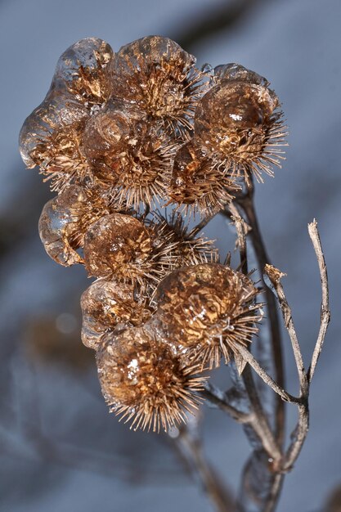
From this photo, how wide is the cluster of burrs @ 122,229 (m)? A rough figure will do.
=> 0.06 m.
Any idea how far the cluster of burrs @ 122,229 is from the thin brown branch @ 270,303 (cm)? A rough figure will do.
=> 7 cm.
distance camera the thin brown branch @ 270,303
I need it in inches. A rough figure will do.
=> 11 in.
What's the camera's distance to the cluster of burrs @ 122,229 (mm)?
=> 221 mm.
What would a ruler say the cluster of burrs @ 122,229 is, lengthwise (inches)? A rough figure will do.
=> 4 in.
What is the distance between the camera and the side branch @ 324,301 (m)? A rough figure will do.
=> 0.23 m.
